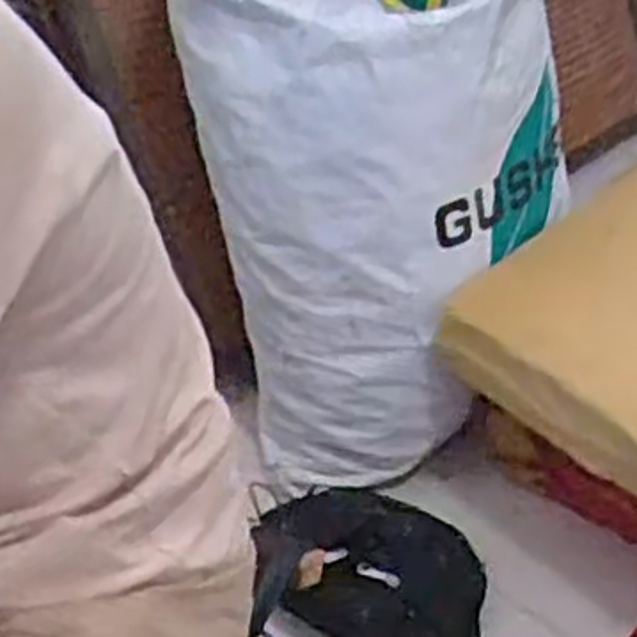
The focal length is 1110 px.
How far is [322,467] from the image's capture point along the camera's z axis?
3.896 ft

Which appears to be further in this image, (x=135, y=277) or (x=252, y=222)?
(x=252, y=222)

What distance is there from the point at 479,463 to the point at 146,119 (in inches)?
18.97

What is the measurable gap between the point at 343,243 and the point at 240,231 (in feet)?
0.38

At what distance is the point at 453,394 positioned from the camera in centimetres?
113.9

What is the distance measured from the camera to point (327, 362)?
112.1cm

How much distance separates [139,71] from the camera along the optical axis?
3.347 ft

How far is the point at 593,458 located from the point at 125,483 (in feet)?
1.55

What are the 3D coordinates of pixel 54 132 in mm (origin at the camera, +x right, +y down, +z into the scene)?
(-125, -88, 523)

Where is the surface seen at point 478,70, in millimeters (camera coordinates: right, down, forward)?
(146, -228, 1010)

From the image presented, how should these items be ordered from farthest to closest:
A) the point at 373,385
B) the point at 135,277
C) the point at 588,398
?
the point at 373,385 > the point at 588,398 > the point at 135,277

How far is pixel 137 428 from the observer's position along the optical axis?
613 mm

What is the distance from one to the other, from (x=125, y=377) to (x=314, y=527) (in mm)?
513

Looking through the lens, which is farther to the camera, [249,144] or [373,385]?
[373,385]

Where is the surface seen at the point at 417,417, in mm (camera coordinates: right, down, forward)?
(102, 102, 1156)

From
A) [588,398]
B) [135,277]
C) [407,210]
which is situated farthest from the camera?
[407,210]

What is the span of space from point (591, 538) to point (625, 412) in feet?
0.70

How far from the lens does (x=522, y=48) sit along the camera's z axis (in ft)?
3.42

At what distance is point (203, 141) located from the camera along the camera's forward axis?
1064 mm

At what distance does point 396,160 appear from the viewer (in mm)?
993

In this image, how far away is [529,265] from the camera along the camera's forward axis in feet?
3.64

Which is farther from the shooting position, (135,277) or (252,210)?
(252,210)

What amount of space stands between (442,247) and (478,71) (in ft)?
0.55
